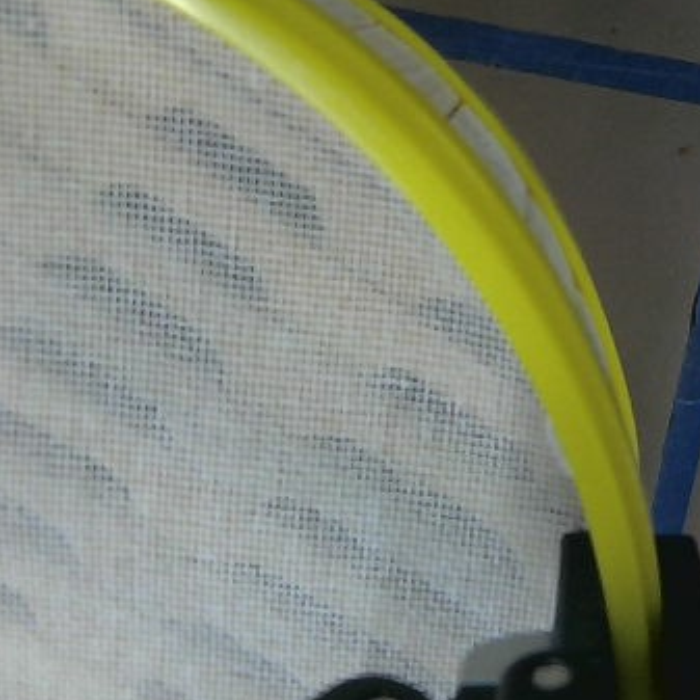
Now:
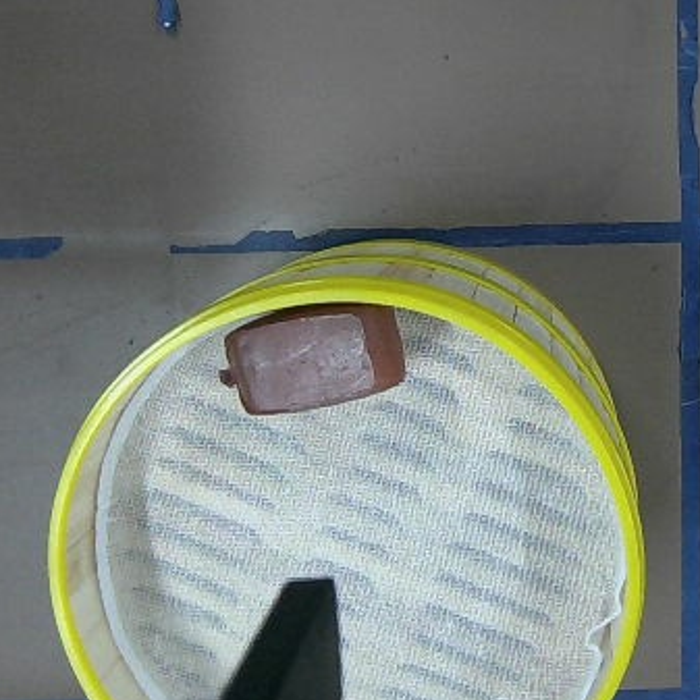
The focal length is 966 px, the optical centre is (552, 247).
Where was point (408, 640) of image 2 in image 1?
out of view
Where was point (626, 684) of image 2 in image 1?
out of view
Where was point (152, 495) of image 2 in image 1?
out of view
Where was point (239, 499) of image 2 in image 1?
out of view
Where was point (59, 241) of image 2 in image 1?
out of view
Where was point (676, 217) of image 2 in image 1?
out of view
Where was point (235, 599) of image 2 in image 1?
out of view
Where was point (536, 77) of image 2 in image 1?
out of view
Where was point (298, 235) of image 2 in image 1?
out of view
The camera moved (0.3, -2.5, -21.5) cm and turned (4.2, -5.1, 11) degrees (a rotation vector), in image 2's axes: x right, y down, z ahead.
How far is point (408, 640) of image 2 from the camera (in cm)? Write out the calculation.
In image 1: out of view, so can't triangulate
Estimated depth ≈ 39.4 cm
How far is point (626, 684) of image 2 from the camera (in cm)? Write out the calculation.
In image 1: out of view, so can't triangulate
Estimated depth ≈ 48.7 cm
